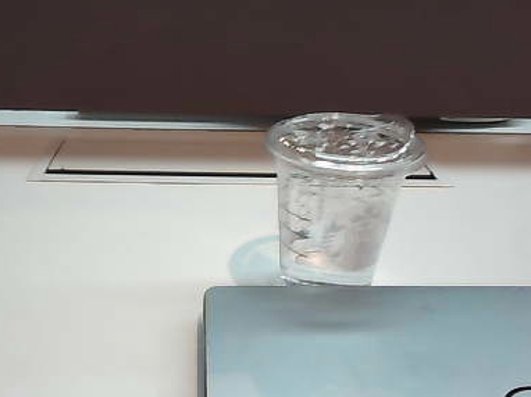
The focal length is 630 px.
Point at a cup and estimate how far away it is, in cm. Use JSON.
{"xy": [345, 164], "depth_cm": 35.3}
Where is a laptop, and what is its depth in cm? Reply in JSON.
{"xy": [515, 389], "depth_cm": 32.0}
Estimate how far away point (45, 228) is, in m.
0.503
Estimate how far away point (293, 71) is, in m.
0.689
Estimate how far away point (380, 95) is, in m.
0.699
